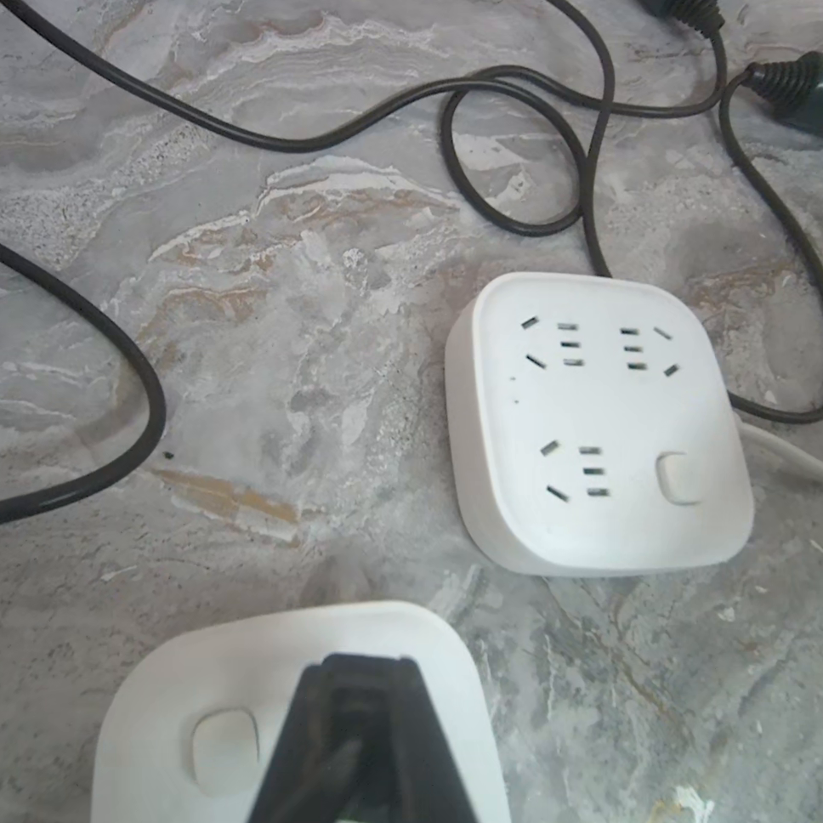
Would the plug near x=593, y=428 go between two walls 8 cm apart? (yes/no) no
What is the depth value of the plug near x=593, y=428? The distance from the camera to the plug near x=593, y=428 is 18.6 cm.
